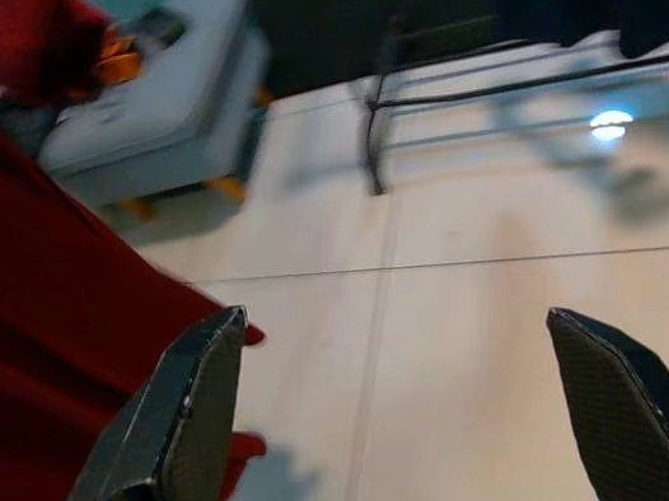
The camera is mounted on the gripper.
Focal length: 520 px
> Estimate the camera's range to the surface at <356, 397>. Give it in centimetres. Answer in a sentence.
The estimated depth of the surface at <356, 397> from the camera is 84.8 centimeters.
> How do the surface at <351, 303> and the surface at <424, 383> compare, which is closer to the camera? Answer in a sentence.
From the camera's viewpoint, the closer of the surface at <351, 303> and the surface at <424, 383> is the surface at <424, 383>.
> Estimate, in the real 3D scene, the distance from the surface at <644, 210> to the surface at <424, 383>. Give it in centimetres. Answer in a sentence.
Measured point to point, the surface at <644, 210> and the surface at <424, 383> are 44.8 centimeters apart.
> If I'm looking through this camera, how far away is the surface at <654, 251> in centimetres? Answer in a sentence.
The distance from the camera to the surface at <654, 251> comes out to 76.8 centimeters.
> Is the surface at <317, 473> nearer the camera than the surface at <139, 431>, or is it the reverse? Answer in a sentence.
Checking the surface at <317, 473> against the surface at <139, 431>, the one with less depth is the surface at <139, 431>.
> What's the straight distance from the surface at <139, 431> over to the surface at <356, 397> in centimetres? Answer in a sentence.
The straight-line distance between the surface at <139, 431> and the surface at <356, 397> is 80.7 centimeters.
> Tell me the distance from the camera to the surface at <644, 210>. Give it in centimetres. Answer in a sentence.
The range from the camera to the surface at <644, 210> is 80.1 centimeters.
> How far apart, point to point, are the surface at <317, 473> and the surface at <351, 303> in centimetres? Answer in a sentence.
The segment joining the surface at <317, 473> and the surface at <351, 303> has a length of 29.2 centimeters.
